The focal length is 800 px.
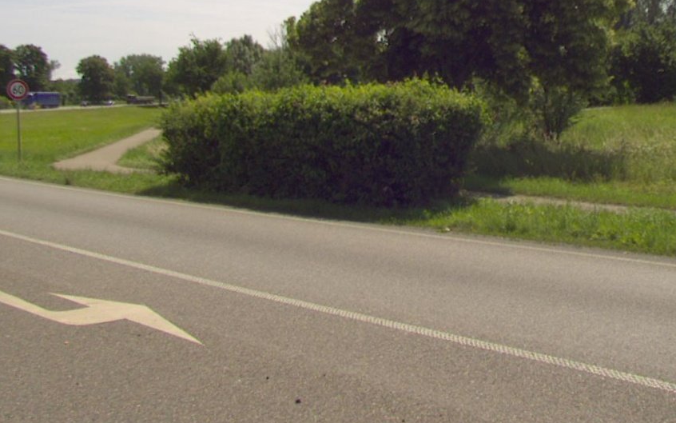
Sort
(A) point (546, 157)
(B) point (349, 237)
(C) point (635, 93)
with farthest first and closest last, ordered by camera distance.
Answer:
(C) point (635, 93)
(A) point (546, 157)
(B) point (349, 237)

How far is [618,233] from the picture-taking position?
9.56m

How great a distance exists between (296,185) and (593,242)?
21.6ft

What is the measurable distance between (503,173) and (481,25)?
4031 millimetres

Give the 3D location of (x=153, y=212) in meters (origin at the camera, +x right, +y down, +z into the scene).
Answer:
(-2.98, -0.01, 13.62)

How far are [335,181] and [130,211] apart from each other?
3.47 m

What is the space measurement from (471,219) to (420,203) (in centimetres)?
189

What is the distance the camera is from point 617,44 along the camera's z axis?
64.7 feet

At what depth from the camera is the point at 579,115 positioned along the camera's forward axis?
28.5 meters

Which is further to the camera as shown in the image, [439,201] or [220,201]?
[220,201]

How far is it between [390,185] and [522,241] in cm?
360

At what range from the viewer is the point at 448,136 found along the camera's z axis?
12530 millimetres

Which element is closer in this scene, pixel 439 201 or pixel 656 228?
pixel 656 228

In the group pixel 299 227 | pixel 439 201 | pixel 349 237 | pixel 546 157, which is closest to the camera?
pixel 349 237

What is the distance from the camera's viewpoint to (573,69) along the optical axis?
1870 cm

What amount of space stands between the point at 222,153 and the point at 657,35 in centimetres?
3595

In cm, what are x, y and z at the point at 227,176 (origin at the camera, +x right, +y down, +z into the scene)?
(-212, -69, 1600)

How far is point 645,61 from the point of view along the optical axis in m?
43.9

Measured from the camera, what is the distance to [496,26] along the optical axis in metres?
18.2

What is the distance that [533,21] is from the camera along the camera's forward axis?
18810 mm

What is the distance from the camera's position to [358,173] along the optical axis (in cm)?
1306

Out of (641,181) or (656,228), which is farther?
(641,181)

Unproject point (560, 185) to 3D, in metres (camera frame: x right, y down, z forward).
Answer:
(4.46, -0.50, 15.61)
